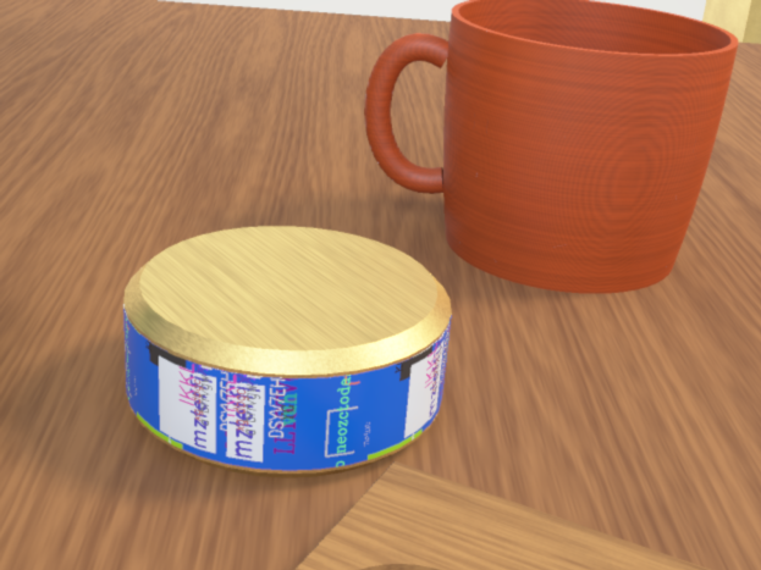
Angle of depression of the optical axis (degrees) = 25
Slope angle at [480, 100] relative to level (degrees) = 88
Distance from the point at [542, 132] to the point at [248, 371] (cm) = 15
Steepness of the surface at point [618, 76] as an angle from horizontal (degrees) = 90
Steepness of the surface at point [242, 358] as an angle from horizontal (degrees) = 45
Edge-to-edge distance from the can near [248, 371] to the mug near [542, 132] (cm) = 7
